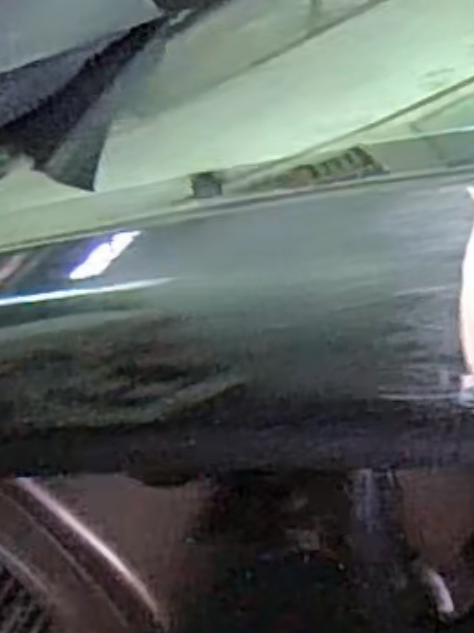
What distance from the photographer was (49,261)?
56.32 inches

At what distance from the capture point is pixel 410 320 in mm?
315

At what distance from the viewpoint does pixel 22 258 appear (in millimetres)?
1412

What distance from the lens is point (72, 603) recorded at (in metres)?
0.76

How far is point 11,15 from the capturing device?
538 millimetres

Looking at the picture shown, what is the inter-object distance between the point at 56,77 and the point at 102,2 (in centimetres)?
5.5

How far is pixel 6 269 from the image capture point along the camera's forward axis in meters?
1.41

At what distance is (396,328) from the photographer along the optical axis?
0.32m

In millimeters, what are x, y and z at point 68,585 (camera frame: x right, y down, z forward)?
(-123, 197, 756)

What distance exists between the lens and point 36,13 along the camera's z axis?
1.784 feet

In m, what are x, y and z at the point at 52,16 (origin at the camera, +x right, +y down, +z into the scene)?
(-0.098, -0.160, 0.548)

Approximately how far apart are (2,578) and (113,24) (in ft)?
1.29

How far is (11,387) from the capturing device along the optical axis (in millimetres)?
1214

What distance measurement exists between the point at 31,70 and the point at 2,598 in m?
0.38

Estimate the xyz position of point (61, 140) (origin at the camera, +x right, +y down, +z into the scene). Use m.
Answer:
(-0.094, -0.095, 0.550)
